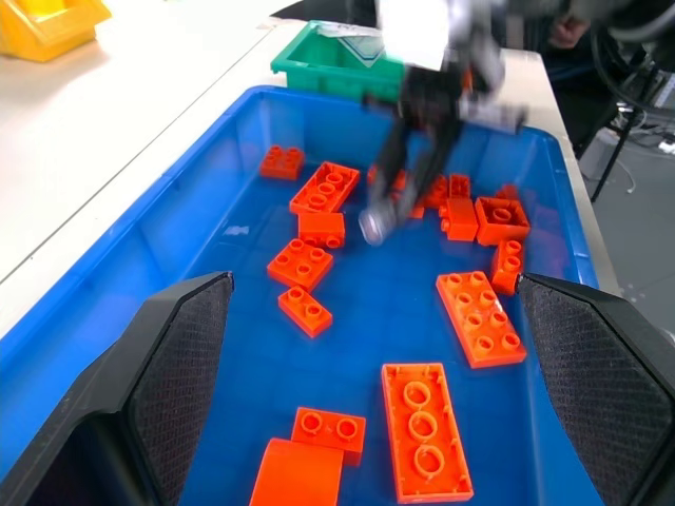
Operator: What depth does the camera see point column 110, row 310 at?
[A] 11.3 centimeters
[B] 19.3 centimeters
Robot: B
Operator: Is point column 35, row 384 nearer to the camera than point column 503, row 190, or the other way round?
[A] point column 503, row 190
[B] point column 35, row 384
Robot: B
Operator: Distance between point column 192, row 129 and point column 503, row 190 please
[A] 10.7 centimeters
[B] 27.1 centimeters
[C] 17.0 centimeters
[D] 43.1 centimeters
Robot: B
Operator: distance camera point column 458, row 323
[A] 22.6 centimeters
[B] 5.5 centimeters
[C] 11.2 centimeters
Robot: A
